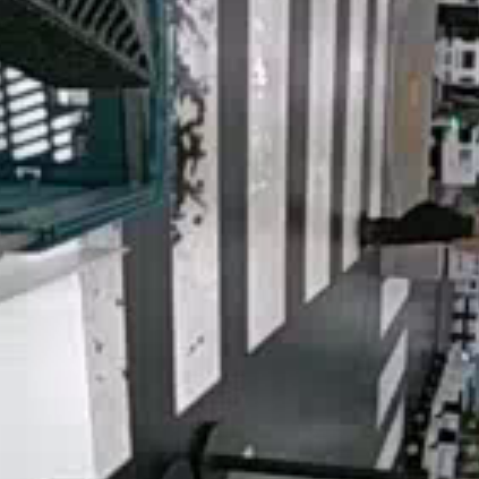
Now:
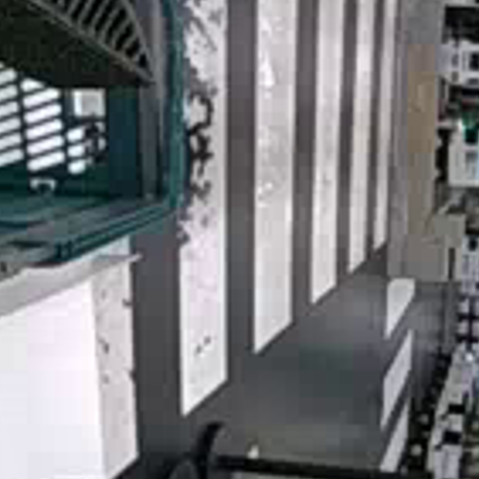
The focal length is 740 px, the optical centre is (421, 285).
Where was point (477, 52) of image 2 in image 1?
[470, 51]
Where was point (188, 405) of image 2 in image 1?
[182, 405]
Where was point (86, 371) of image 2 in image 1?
[77, 370]
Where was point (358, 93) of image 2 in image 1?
[351, 92]
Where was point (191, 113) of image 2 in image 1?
[183, 112]
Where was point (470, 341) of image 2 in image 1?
[465, 339]
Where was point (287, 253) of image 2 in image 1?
[280, 251]
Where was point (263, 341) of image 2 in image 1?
[257, 340]
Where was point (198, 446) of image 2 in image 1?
[192, 446]
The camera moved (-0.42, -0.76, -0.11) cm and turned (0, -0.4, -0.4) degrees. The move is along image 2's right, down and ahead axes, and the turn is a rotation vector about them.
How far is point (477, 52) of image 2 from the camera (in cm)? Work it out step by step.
Match in image 1: (470, 51)
Lens distortion: small
With the camera's turn undone = (470, 51) rotated by (0, 0.4, 0.4) degrees = (477, 51)
Parallax in y = 51 - 52 = -1 px, too small to triangulate
Depth by eye ≈ 877.3 cm
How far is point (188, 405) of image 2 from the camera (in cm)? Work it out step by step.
Match in image 1: (182, 405)
Lens distortion: small
With the camera's turn undone = (182, 405) rotated by (0, 0.4, 0.4) degrees = (187, 403)
Parallax in y = 403 - 405 = -2 px, too small to triangulate
Depth by eye ≈ 267.0 cm
